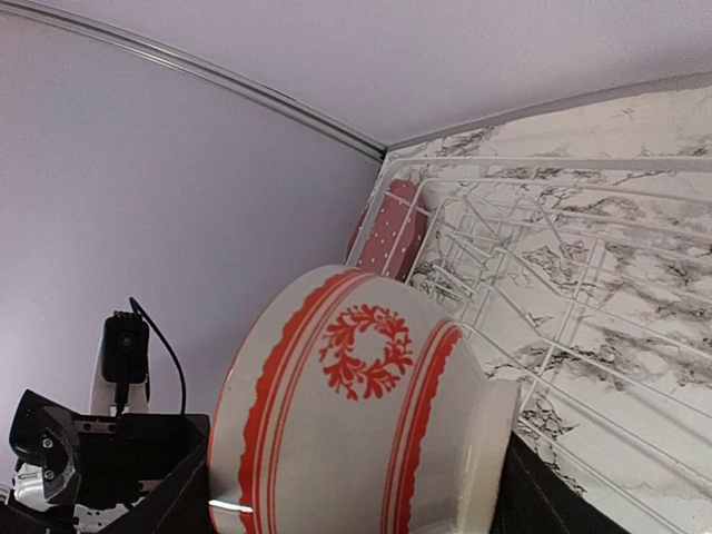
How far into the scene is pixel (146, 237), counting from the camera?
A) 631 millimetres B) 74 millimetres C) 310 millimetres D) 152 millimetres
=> A
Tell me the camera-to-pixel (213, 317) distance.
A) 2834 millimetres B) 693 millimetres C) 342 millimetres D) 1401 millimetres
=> B
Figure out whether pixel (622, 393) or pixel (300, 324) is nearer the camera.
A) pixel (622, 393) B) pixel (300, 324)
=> B
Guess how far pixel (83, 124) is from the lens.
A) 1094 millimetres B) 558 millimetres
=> B
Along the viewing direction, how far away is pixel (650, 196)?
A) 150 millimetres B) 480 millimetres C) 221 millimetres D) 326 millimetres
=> C
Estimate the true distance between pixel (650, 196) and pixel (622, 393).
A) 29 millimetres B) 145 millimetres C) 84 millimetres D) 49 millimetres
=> B
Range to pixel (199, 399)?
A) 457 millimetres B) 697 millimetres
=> B
